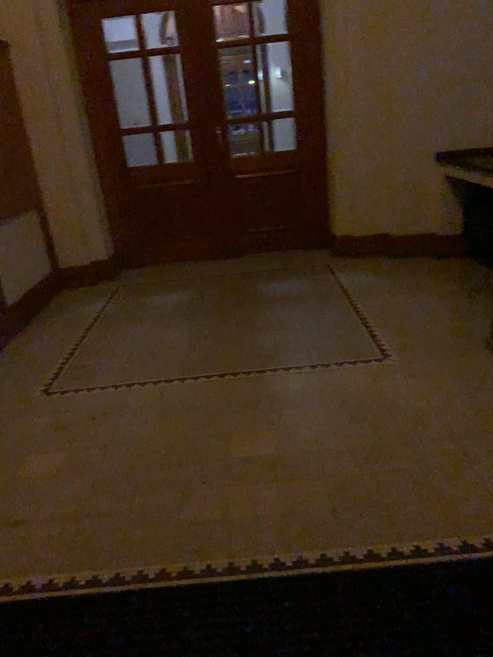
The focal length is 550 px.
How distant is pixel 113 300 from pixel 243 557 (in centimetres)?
345

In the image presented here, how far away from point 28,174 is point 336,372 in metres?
3.25

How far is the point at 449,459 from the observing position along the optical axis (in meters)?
2.32

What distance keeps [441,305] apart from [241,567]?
275 centimetres

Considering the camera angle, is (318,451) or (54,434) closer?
(318,451)

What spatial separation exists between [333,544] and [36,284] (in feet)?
12.1

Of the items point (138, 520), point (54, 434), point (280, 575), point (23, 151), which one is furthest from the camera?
point (23, 151)

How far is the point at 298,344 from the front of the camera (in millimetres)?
3623

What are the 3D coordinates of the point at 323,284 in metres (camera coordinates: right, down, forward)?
(0.68, -0.32, 4.77)

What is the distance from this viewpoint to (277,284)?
4914 millimetres

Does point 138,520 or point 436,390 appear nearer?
point 138,520

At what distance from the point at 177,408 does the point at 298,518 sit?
1.10 meters

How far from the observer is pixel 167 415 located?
2.90 m

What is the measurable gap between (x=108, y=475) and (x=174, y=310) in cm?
221

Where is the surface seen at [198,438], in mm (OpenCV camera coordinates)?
(-232, 573, 2664)

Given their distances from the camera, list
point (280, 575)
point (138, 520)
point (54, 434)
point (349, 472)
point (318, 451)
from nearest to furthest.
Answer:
point (280, 575)
point (138, 520)
point (349, 472)
point (318, 451)
point (54, 434)

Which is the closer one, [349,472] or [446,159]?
[349,472]

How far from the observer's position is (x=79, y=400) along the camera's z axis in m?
3.18

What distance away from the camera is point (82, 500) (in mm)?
2299

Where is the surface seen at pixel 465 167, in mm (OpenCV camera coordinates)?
(1878, -1323, 4684)

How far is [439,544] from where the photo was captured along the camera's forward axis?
73.9 inches

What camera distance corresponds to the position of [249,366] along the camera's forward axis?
337 centimetres

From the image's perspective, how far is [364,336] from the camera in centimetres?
363
